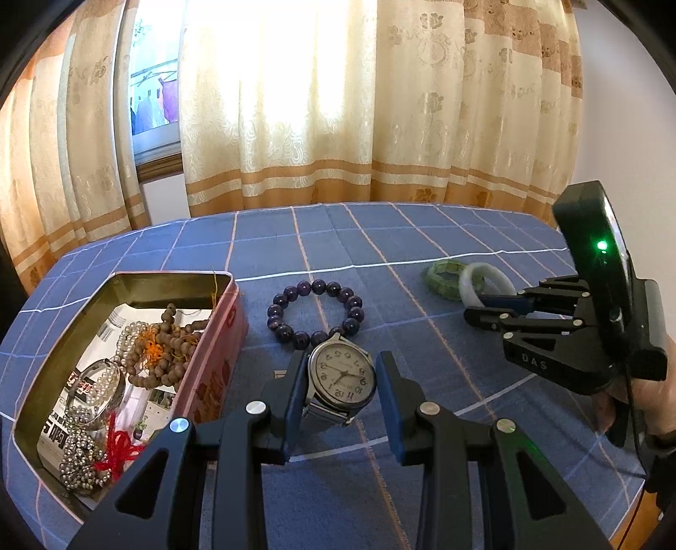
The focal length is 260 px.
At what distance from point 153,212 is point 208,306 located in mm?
745

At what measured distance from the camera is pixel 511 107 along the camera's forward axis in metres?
0.70

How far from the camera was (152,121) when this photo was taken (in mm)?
645

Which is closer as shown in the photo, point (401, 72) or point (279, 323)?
point (279, 323)

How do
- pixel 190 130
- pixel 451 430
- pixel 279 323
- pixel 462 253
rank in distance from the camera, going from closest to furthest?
pixel 451 430 < pixel 279 323 < pixel 462 253 < pixel 190 130

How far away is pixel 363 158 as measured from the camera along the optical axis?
0.70 meters

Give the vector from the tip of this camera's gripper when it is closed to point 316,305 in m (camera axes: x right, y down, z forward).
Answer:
(-0.021, -0.023, 0.103)

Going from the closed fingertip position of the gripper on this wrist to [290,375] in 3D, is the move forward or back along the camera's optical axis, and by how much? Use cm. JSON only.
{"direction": "back", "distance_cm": 3.3}

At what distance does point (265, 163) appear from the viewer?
626mm

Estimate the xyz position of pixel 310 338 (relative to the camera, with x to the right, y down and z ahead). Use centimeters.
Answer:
(-2.3, 3.5, 19.4)

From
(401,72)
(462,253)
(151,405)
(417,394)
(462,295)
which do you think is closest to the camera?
(417,394)

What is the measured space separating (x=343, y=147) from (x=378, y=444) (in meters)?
0.80

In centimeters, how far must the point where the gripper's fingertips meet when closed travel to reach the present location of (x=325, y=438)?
5.2

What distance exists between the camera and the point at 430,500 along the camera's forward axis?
0.140 feet

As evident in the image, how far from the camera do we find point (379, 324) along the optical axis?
0.710 ft

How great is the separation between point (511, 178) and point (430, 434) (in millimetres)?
1279

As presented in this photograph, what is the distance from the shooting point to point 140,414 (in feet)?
0.42

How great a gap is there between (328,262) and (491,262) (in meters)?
0.22

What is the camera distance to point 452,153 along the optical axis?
2.440 feet

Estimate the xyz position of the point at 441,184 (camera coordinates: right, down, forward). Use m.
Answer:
(0.345, -0.366, 0.783)

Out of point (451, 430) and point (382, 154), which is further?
point (382, 154)

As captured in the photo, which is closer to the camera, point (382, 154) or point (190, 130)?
point (190, 130)

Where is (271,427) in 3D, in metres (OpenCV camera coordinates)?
(-0.021, 0.042, 0.071)

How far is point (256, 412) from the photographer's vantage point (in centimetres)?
7.4

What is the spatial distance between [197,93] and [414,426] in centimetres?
77.9

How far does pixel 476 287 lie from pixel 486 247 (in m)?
0.15

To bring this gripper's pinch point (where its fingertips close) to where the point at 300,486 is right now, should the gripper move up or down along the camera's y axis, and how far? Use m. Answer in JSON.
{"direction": "down", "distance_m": 0.071}
